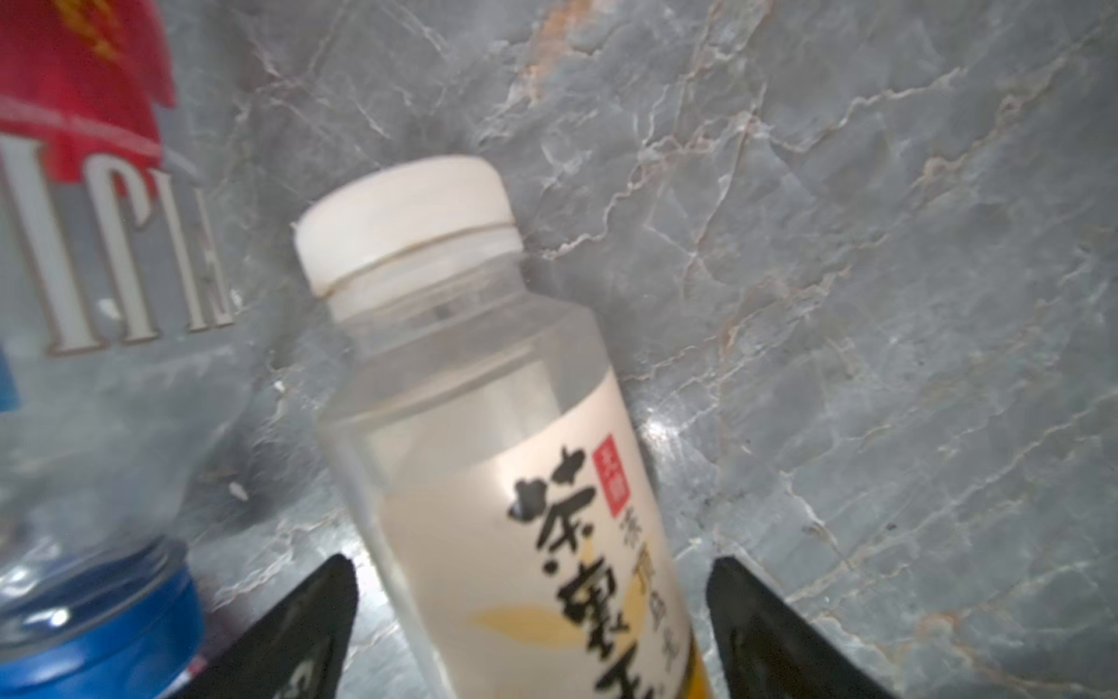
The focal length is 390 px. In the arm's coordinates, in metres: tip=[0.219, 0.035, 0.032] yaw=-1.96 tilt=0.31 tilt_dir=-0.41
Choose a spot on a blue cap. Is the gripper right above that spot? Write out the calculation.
Blue cap: pixel (130, 656)
Where the gripper would land: (529, 512)
Offset right in the image ≈ -0.080 m
Offset up in the image ≈ -0.005 m
Image right, in the arm's axes = (cos(yaw), sin(yaw)) = (cos(-1.96), sin(-1.96)) = (-0.379, -0.925)
Image up, in the arm's axes = (-sin(yaw), cos(yaw)) = (0.925, -0.379)
Move = offset right · image right + offset up · image up = -0.080 · (-0.379, -0.925) + (-0.005) · (0.925, -0.379) = (0.026, 0.076) m
Target = tip + move = (0.219, 0.035) + (0.026, 0.076) = (0.245, 0.111) m
Distance to move = √(0.026² + 0.076²) = 0.080 m
Lined up (within 0.02 m)? 0.080 ≥ 0.02, so no
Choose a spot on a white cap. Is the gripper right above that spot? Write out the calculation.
White cap: pixel (417, 222)
Where the gripper would land: (529, 512)
Offset right in the image ≈ -0.018 m
Offset up in the image ≈ 0.074 m
Image right, in the arm's axes = (cos(yaw), sin(yaw)) = (cos(-1.96), sin(-1.96)) = (-0.379, -0.925)
Image up, in the arm's axes = (-sin(yaw), cos(yaw)) = (0.925, -0.379)
Move = offset right · image right + offset up · image up = -0.018 · (-0.379, -0.925) + 0.074 · (0.925, -0.379) = (0.075, -0.011) m
Target = tip + move = (0.219, 0.035) + (0.075, -0.011) = (0.294, 0.024) m
Distance to move = √(0.075² + (-0.011)²) = 0.076 m
Lined up (within 0.02 m)? 0.076 ≥ 0.02, so no
